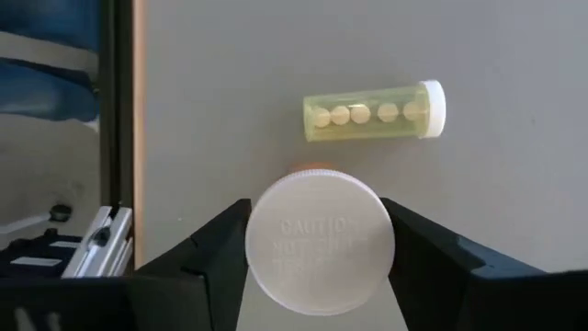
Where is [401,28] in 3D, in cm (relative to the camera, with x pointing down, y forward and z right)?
(-6.9, 14.7, 5.5)

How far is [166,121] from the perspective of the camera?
0.164 metres

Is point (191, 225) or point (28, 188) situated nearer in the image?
point (191, 225)

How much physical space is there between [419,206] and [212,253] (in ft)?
0.402

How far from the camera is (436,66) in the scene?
14.7 cm

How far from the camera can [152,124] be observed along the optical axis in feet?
0.543

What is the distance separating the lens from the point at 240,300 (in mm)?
86

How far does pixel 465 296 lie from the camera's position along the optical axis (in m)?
0.062

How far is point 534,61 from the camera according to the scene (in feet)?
0.468

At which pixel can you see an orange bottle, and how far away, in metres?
(320, 241), 0.091 metres

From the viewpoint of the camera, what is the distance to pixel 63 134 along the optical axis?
1.060 metres

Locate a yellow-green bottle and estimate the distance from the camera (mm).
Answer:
(373, 111), 133 mm

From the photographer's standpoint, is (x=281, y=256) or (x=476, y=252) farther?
(x=281, y=256)

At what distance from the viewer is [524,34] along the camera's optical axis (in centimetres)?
14.2

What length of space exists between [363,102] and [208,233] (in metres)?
0.092

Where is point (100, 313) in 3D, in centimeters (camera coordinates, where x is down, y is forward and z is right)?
(1.7, 3.5, -2.2)

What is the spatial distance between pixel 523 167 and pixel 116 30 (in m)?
0.228

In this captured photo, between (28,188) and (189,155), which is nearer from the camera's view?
(189,155)
